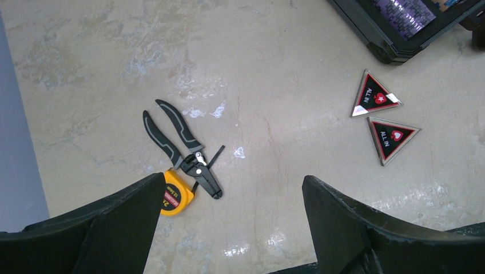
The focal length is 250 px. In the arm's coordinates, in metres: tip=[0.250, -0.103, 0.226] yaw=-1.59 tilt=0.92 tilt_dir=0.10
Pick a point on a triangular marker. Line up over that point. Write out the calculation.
Triangular marker: at (393, 134)
Going straight down, the gripper lands at: (262, 165)
Gap right in the picture ≈ 0.179 m
Gap up in the picture ≈ 0.043 m
Picture right, in the arm's axes = (cos(yaw), sin(yaw)) = (cos(-1.59), sin(-1.59)) = (-0.019, -1.000)
Picture up, in the arm's axes = (-sin(yaw), cos(yaw)) = (1.000, -0.019)
Move = gap right · picture right + gap up · picture up = 0.179 · (-0.019, -1.000) + 0.043 · (1.000, -0.019) = (0.040, -0.180) m
New position = tip + move = (0.250, -0.103) + (0.040, -0.180) = (0.290, -0.283) m
Length of the move = √(0.040² + (-0.180)²) = 0.184 m
Lined up already (within 0.02 m)? 0.184 ≥ 0.02, so no
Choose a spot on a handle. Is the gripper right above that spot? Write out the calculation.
Handle: at (194, 145)
Going straight down, the gripper lands at: (262, 165)
Gap right in the picture ≈ -0.100 m
Gap up in the picture ≈ 0.028 m
Picture right, in the arm's axes = (cos(yaw), sin(yaw)) = (cos(-1.59), sin(-1.59)) = (-0.019, -1.000)
Picture up, in the arm's axes = (-sin(yaw), cos(yaw)) = (1.000, -0.019)
Move = gap right · picture right + gap up · picture up = -0.100 · (-0.019, -1.000) + 0.028 · (1.000, -0.019) = (0.030, 0.099) m
New position = tip + move = (0.250, -0.103) + (0.030, 0.099) = (0.280, -0.004) m
Length of the move = √(0.030² + 0.099²) = 0.103 m
Lined up (within 0.02 m)? 0.103 ≥ 0.02, so no
